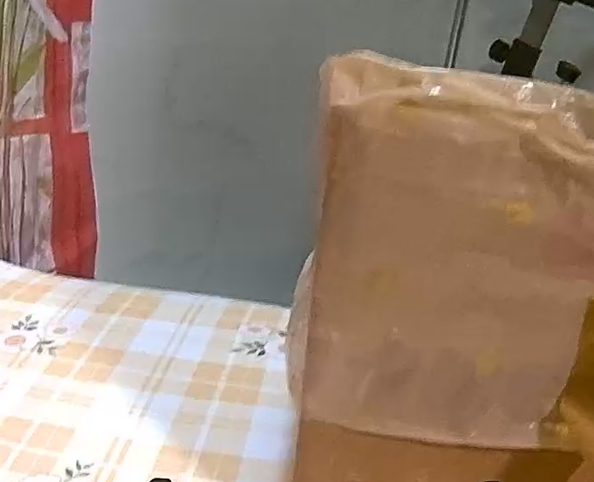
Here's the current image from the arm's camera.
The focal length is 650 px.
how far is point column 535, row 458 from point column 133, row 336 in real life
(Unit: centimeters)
32.2 centimeters
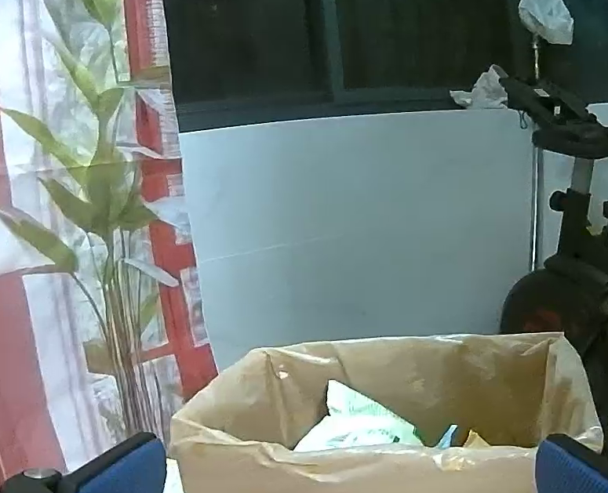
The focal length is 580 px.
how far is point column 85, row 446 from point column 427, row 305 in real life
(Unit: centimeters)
106.1 centimeters
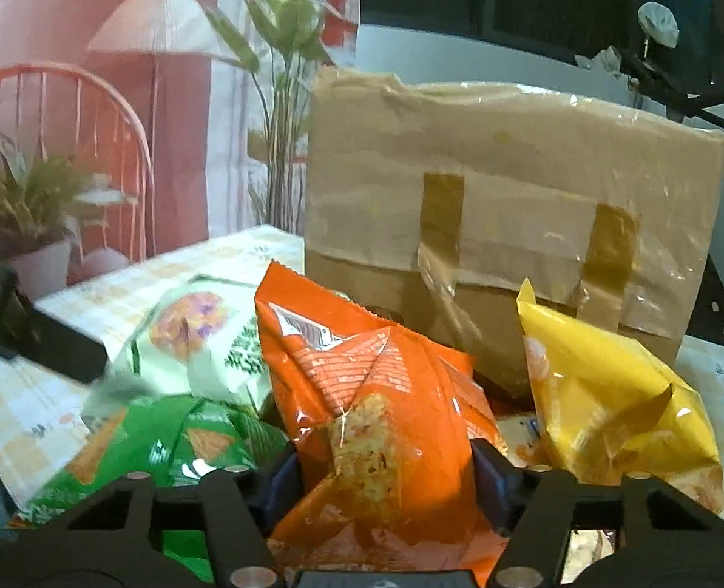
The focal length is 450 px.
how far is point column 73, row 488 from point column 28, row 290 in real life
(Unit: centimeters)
49.1 centimeters
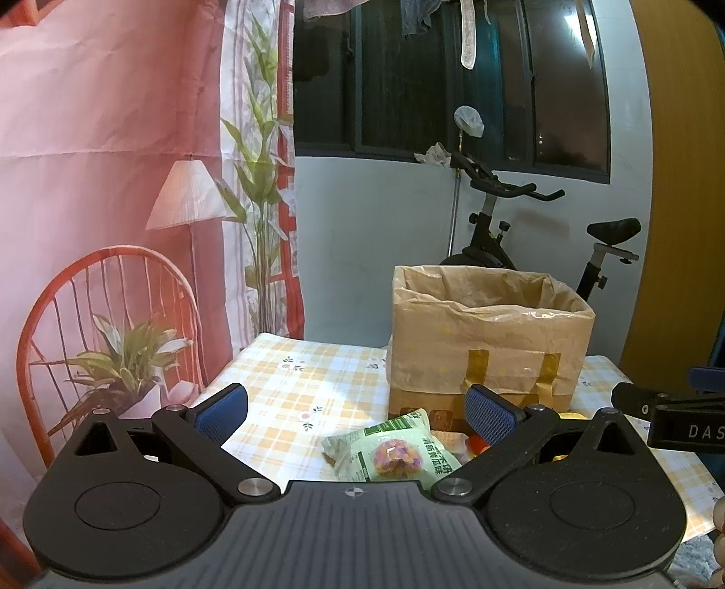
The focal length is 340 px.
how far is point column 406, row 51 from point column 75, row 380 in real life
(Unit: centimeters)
212.6 centimeters
